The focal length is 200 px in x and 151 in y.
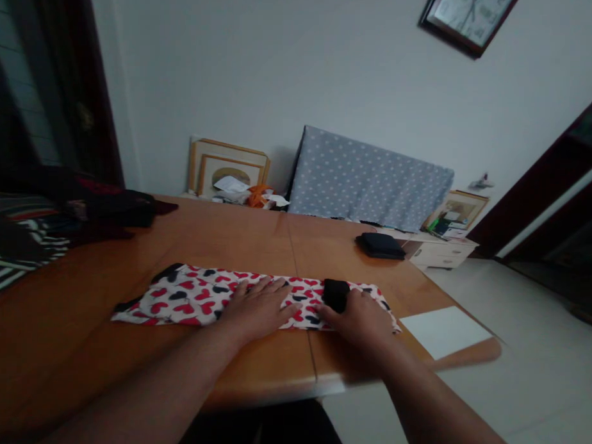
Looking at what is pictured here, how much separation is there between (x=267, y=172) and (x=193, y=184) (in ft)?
1.758

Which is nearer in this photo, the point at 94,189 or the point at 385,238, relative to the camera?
the point at 94,189

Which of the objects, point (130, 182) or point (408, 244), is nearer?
point (130, 182)

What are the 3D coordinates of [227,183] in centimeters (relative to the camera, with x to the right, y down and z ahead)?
(-45.7, -34.7, 151.4)

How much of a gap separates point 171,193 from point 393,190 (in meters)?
1.624

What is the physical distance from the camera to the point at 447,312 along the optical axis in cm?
43.2

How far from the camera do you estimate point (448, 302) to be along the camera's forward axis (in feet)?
1.625

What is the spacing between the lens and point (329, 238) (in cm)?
76.6

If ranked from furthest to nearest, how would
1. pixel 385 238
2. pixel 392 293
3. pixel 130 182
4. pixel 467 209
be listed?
pixel 467 209 > pixel 130 182 > pixel 385 238 > pixel 392 293

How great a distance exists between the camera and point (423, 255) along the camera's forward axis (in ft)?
5.985

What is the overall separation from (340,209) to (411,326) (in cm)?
128.7

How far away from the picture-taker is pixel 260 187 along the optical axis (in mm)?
1526

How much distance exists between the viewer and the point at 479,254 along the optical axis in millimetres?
2611

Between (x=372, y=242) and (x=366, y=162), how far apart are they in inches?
38.61

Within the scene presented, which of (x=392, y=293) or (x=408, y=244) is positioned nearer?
(x=392, y=293)

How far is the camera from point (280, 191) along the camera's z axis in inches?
61.37

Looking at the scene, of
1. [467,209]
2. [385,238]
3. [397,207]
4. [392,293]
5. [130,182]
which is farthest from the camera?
[467,209]

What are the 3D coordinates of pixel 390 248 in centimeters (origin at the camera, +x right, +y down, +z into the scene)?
(33.7, 12.4, 68.4)

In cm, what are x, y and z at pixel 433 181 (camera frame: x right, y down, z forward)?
(111.7, -44.4, 153.8)

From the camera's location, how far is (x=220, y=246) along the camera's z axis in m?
0.598

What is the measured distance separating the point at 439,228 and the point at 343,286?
2.070 metres

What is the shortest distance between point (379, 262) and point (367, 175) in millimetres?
1033

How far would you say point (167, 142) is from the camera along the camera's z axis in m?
1.683
